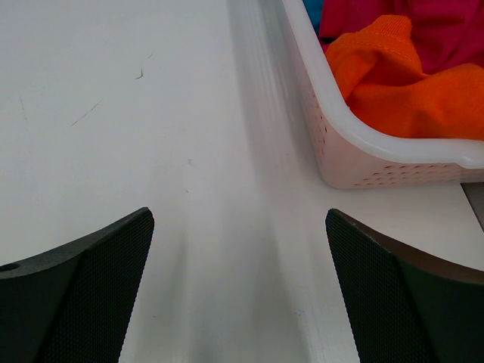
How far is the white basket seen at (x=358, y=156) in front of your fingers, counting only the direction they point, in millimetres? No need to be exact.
about 42mm

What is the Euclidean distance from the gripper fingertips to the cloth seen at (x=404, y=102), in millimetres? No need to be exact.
about 103mm

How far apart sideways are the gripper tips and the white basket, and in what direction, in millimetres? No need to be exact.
right 71mm

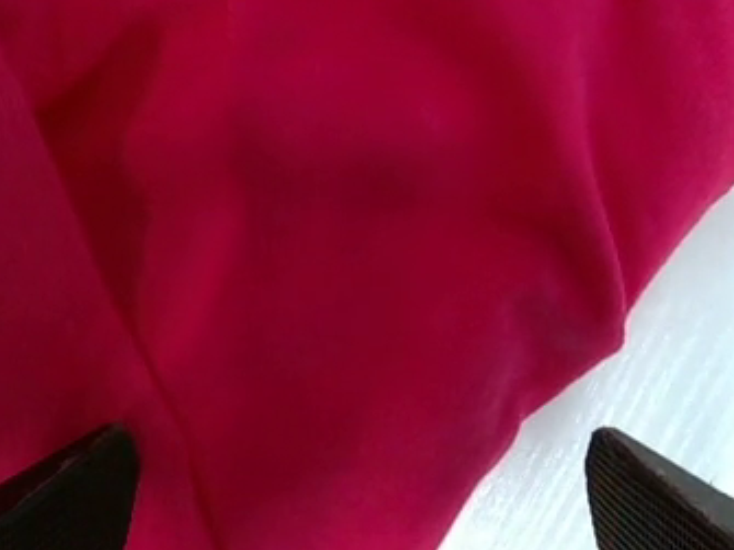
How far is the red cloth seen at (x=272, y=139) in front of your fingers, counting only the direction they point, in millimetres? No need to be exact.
about 21mm

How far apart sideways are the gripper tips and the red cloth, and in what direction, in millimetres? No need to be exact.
left 12mm

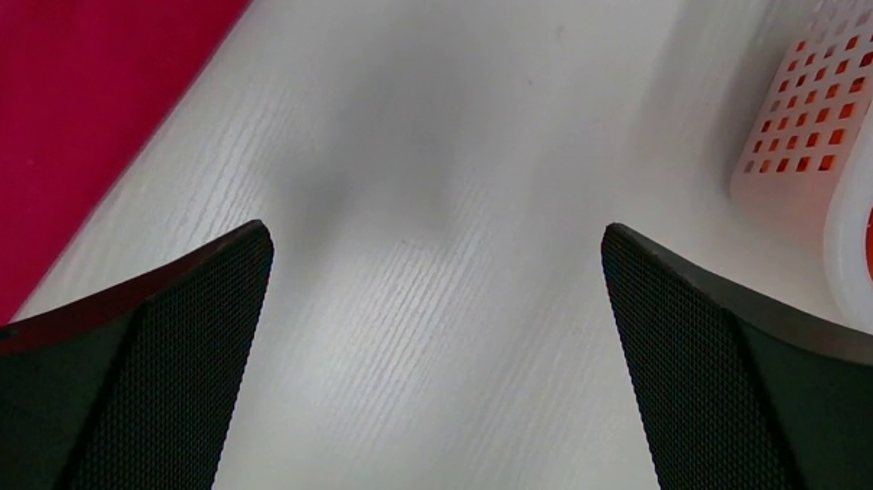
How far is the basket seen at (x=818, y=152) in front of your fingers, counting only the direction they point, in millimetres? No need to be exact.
about 59mm

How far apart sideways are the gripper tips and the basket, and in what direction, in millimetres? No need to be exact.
right 144mm

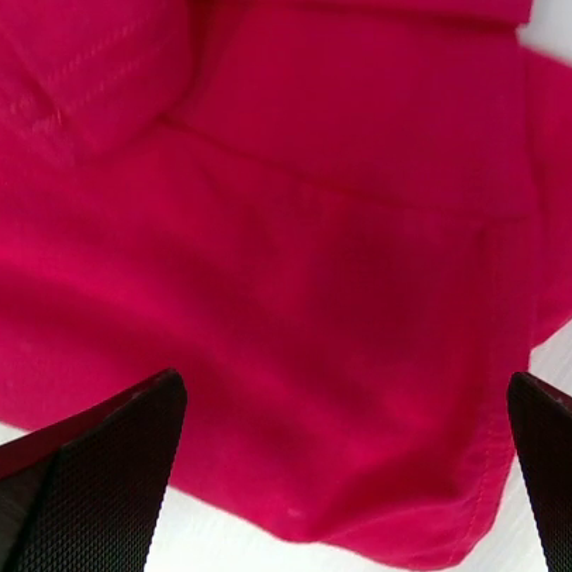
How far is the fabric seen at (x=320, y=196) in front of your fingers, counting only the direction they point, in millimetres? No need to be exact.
about 51mm

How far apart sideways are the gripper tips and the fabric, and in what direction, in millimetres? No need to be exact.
left 7mm

